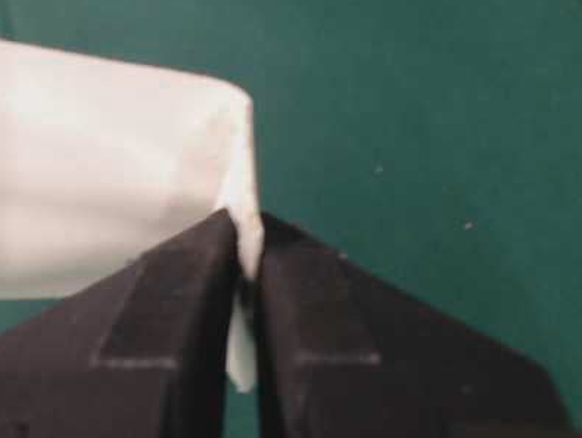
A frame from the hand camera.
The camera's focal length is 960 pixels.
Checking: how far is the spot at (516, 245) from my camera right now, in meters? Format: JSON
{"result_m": 0.300}
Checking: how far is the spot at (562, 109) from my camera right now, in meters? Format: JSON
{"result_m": 0.337}
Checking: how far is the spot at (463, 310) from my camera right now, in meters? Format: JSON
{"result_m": 0.284}
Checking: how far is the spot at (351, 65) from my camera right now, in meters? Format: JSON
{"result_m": 0.335}
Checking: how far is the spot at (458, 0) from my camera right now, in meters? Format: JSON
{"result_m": 0.363}
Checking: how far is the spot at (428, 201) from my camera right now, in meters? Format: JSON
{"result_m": 0.305}
